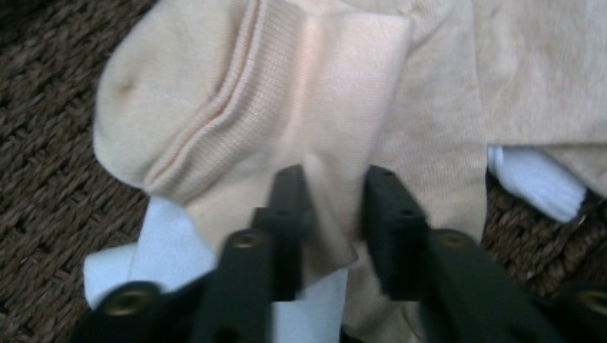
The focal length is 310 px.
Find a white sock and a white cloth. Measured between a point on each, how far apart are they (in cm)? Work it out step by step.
White sock: at (531, 175), depth ≈ 12.7 cm
White cloth: at (169, 257), depth ≈ 11.3 cm
Difference across the image ≈ 14.7 cm
Depth difference = 12.7 - 11.3 = 1.4 cm
Straight-line distance = √(difference across the image² + depth difference²) = √(14.7² + 1.4²) = 14.8 cm
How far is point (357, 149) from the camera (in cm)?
9.9
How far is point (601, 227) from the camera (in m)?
0.137
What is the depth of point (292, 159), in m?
0.102
